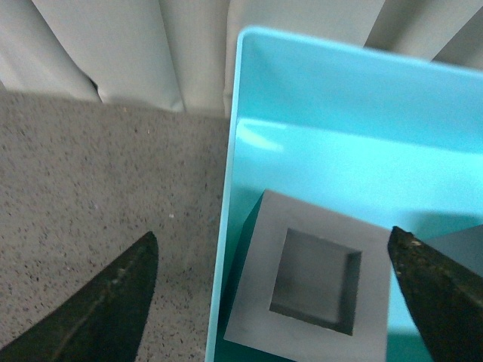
Query: Does the blue box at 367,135 appear on the left or right relative to the tool tip?
Result: Easy: right.
Query: Relative to the gripper's current aim, how far over and up or down is the square-recess cube at 311,299, in cm?
Result: Move 3.2 centimetres to the right and 8.2 centimetres down.
Query: What is the forward (approach-axis) distance from the jaw tips to the square-recess cube at 311,299, in cm?
Result: 4.3 centimetres forward.
